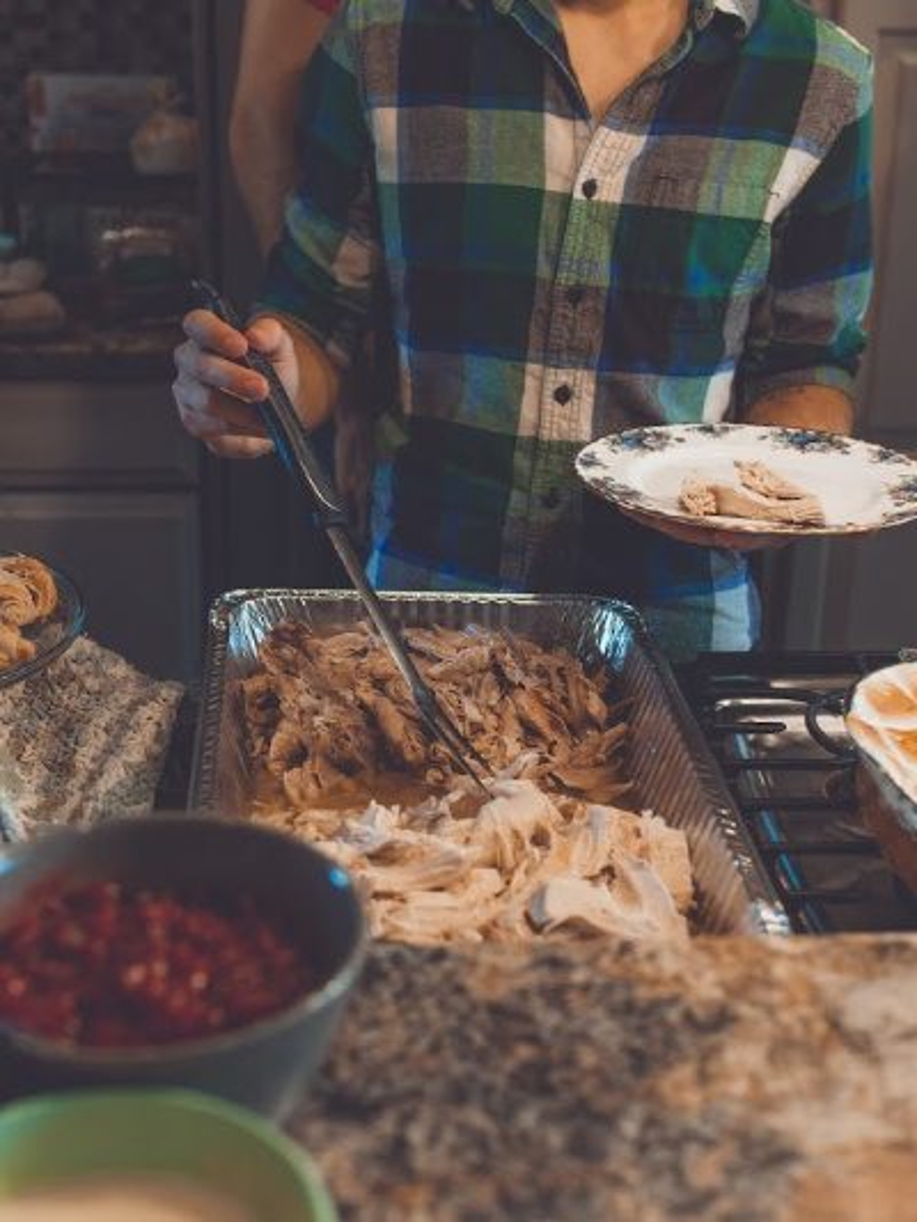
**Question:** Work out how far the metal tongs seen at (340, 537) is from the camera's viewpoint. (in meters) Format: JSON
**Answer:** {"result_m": 1.56}

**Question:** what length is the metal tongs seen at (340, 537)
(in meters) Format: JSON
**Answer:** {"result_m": 0.38}

